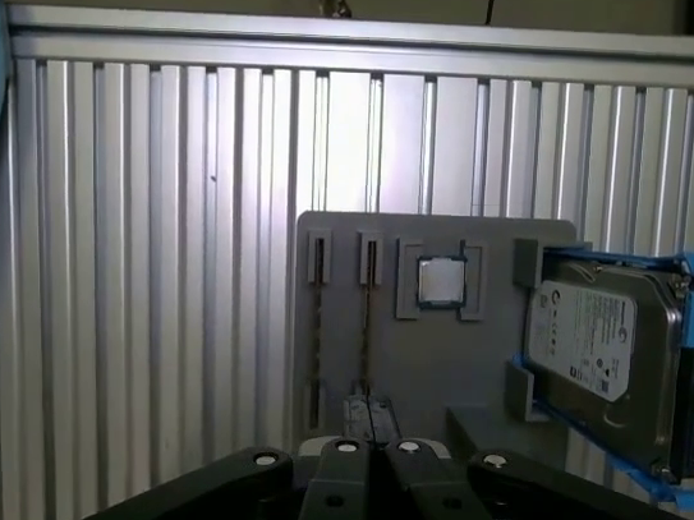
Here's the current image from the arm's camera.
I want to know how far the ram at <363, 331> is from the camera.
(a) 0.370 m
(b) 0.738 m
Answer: a
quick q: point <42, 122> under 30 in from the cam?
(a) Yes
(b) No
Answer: a
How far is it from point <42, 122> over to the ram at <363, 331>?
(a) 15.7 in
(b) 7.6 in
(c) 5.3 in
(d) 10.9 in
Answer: d
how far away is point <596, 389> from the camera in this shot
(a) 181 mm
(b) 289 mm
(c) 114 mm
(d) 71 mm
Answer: b
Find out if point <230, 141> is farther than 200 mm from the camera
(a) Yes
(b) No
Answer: a
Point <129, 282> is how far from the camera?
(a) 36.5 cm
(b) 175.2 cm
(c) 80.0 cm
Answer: a
